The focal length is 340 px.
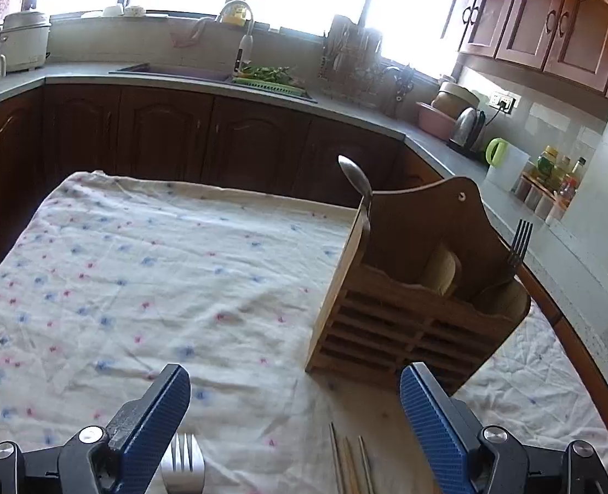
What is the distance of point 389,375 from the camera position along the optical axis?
0.868ft

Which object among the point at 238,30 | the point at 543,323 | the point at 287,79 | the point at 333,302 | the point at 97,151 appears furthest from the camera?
the point at 238,30

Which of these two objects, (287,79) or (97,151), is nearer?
(97,151)

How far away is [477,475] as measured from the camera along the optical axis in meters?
0.059

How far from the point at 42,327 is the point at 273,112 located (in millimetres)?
1059

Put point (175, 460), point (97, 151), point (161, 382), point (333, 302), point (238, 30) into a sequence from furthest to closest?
1. point (238, 30)
2. point (97, 151)
3. point (333, 302)
4. point (175, 460)
5. point (161, 382)

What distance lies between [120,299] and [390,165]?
46.40 inches

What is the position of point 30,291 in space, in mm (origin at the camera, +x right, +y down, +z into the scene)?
(-259, 36, 242)

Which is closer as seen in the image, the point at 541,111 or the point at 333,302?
the point at 333,302

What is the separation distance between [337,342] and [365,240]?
0.294 feet

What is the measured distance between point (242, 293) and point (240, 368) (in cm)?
8.7

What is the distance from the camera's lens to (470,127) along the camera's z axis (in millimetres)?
1256

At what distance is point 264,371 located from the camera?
0.262m

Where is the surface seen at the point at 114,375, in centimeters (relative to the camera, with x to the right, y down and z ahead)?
(-14.3, 9.5, 21.3)

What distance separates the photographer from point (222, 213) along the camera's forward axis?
444 millimetres

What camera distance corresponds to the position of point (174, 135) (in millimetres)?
1122

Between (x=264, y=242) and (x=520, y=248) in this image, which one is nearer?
(x=520, y=248)

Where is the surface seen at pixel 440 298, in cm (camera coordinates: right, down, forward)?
(9.4, 3.4, 21.7)

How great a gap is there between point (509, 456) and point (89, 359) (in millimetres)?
271

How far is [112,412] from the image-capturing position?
0.188 meters

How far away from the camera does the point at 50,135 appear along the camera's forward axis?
3.337 ft

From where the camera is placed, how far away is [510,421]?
27.6cm

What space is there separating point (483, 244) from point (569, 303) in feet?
1.283
